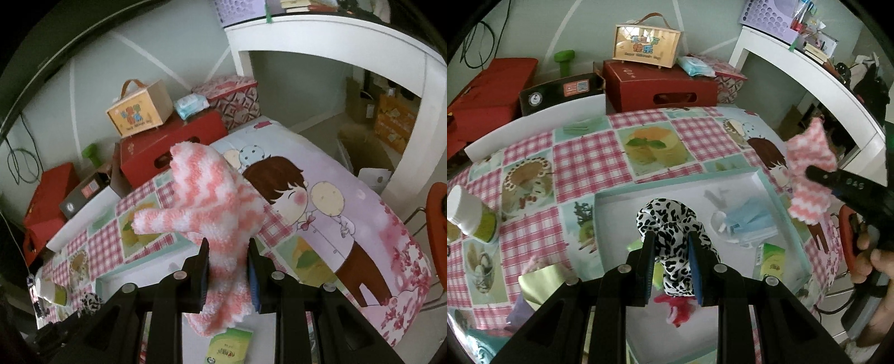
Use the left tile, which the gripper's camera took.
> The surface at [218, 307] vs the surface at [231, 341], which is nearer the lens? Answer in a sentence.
The nearer to the camera, of the surface at [218, 307] and the surface at [231, 341], is the surface at [218, 307].
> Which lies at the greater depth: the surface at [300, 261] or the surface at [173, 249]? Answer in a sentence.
Of the surface at [300, 261] and the surface at [173, 249], the camera is farther from the surface at [173, 249].
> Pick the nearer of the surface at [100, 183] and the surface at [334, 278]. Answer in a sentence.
Checking the surface at [100, 183] against the surface at [334, 278], the one with less depth is the surface at [334, 278].
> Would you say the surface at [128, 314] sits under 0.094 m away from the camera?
Yes.
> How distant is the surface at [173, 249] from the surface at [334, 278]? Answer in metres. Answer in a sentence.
The vector from the surface at [334, 278] to the surface at [173, 249] has a length of 0.247 m.
